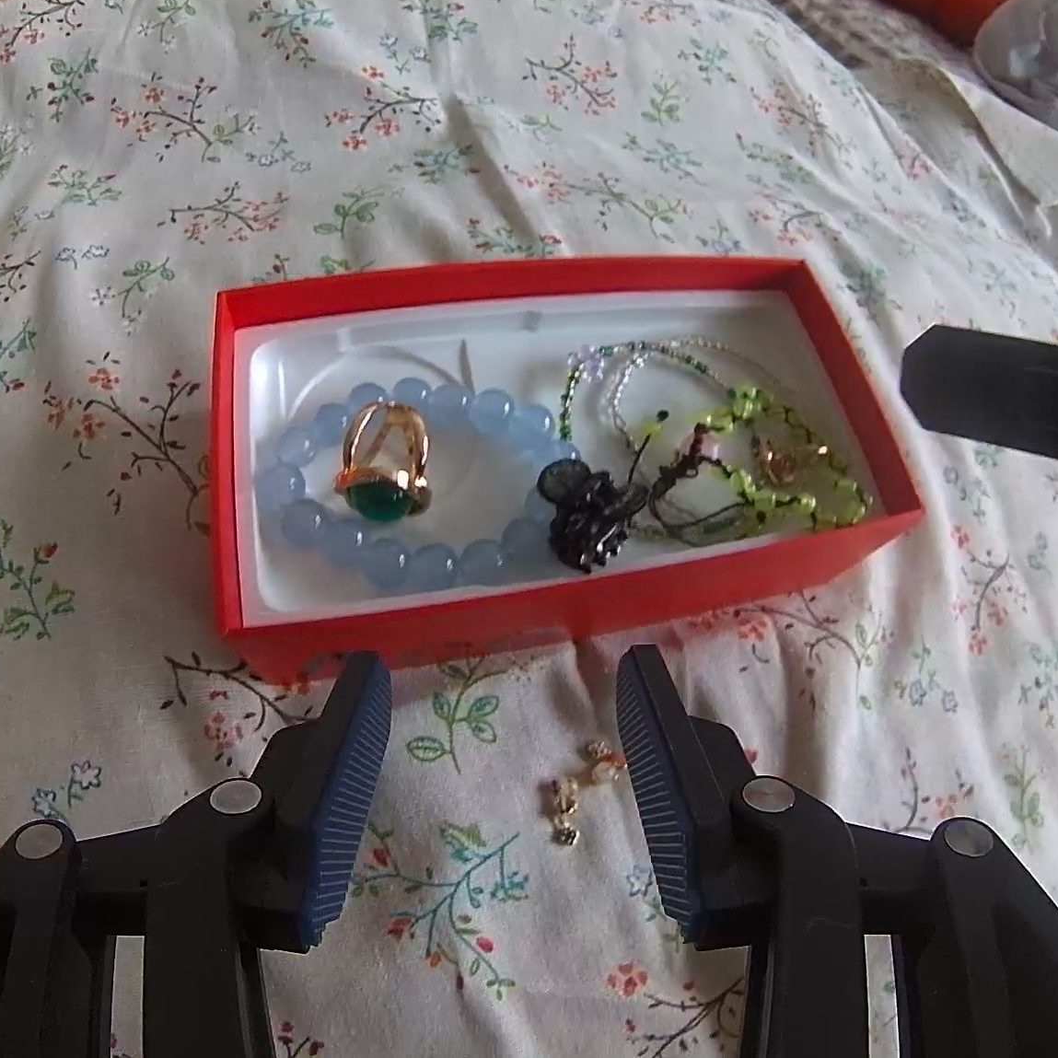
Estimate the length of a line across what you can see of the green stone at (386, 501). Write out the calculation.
Actual span ~ 1.6 cm
Opposite edges: (346, 501), (412, 501)
Span in pixels = 412 - 346 = 66 px
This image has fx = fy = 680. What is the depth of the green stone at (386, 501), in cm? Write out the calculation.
Distance = focal length * actual span / span in pixels = 680 * 1.6 / 66 = 16.5 cm
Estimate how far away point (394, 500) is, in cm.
15.3
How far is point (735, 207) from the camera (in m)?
0.296
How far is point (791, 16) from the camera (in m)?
0.511
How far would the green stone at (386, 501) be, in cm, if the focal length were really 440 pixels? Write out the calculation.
Distance = focal length * actual span / span in pixels = 440 * 1.6 / 66 = 10.7 cm
